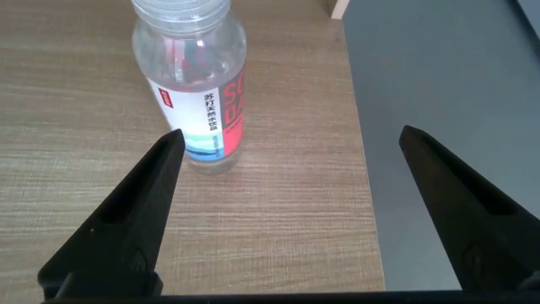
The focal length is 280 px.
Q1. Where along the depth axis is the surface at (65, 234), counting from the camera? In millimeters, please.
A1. About 234 mm

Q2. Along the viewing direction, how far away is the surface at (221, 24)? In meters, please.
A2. About 0.112 m

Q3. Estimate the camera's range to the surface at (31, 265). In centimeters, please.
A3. About 22.3 cm

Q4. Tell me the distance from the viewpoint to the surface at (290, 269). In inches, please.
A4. About 9.7 in

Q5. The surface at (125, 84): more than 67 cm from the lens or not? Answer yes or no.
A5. No

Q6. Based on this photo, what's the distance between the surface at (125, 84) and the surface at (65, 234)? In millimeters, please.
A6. About 155 mm

